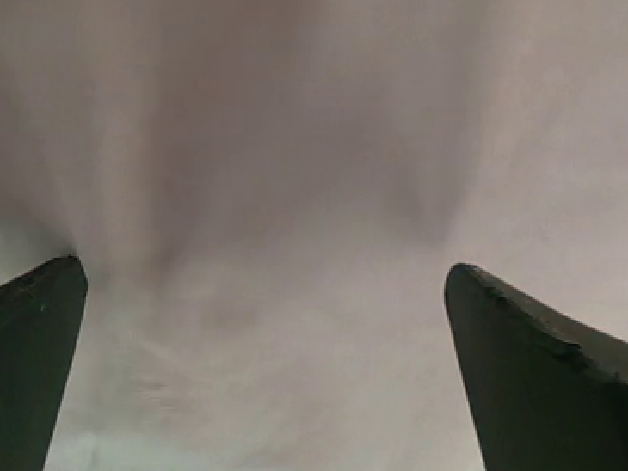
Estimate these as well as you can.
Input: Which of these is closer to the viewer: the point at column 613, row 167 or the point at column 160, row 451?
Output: the point at column 613, row 167
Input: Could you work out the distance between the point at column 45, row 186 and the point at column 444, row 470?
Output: That's roughly 15.9 cm.
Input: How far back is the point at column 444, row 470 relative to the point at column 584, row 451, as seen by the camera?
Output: Roughly 13.4 cm.
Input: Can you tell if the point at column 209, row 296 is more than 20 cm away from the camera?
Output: no
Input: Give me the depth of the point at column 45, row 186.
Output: The depth is 13.5 cm.
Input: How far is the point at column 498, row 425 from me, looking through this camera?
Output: 12.3 cm or so.
